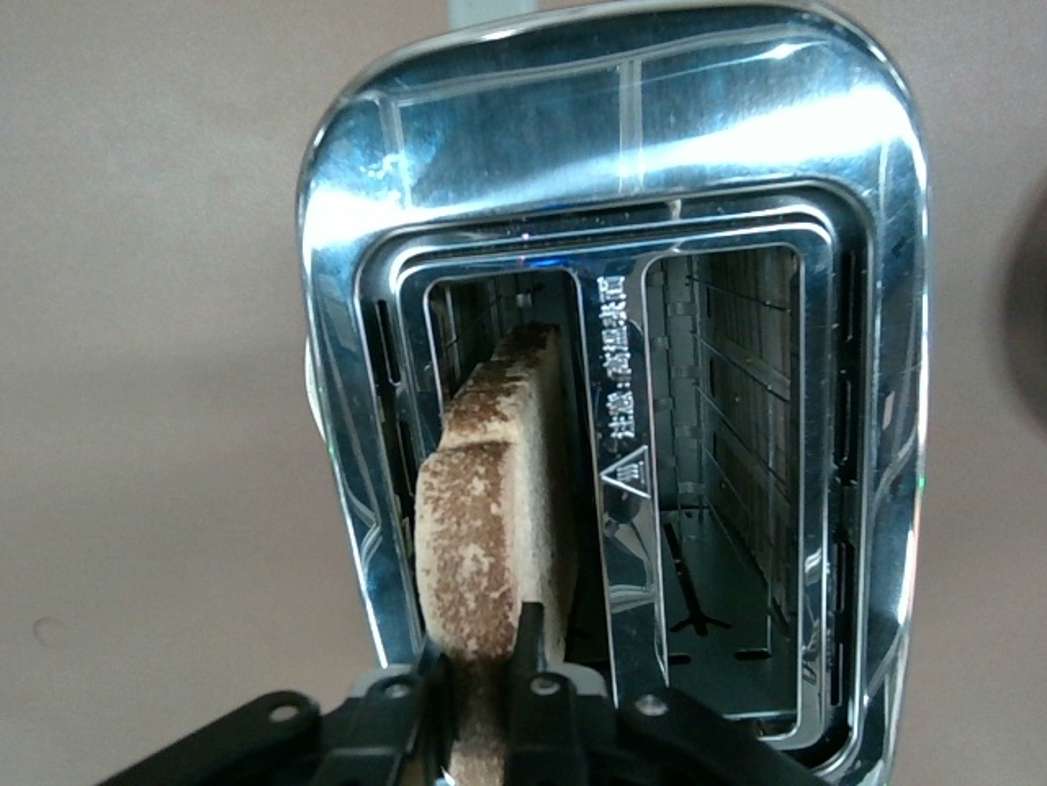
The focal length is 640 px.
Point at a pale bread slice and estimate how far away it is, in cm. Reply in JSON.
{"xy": [493, 503], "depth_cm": 13.0}
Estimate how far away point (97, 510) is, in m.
0.379
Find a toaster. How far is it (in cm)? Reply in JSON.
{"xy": [681, 184], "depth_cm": 14.1}
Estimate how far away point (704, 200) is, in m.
0.142
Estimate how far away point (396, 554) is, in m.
0.169
